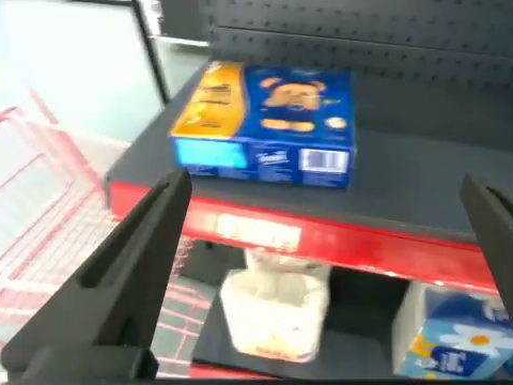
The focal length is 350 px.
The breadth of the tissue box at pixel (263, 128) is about 155 millimetres.
